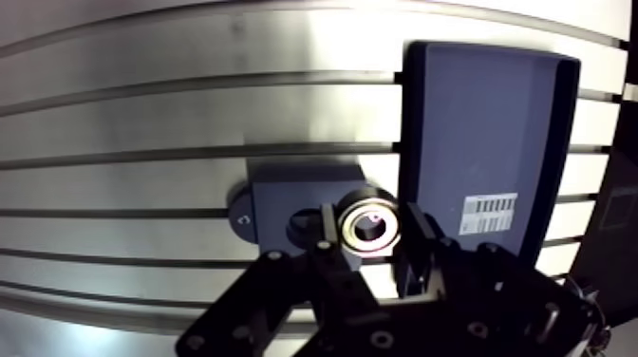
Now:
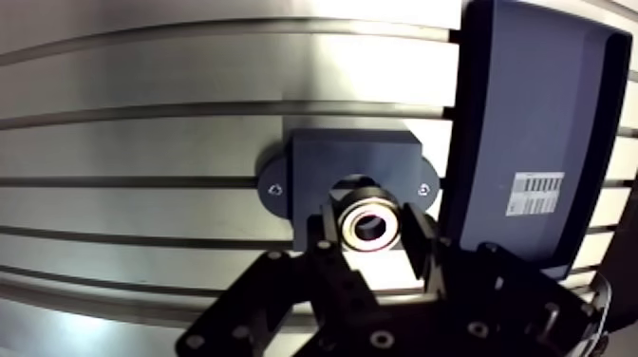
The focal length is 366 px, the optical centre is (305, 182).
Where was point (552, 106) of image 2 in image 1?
[499, 134]
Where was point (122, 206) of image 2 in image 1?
[118, 233]
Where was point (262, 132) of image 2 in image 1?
[230, 172]
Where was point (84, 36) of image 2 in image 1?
[75, 90]
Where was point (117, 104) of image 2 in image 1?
[107, 149]
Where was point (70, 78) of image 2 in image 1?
[66, 126]
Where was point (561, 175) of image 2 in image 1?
[514, 195]
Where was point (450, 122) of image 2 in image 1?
[397, 155]
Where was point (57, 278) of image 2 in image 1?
[65, 294]
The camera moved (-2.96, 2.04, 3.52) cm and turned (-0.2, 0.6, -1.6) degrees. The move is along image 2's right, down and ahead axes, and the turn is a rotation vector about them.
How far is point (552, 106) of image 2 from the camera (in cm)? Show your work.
In image 1: (499, 134)
Lens distortion: too large to triangulate
Depth by eye: about 20.9 cm
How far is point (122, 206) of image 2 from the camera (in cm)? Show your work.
In image 1: (118, 233)
Lens distortion: too large to triangulate
Depth by eye: about 24.3 cm
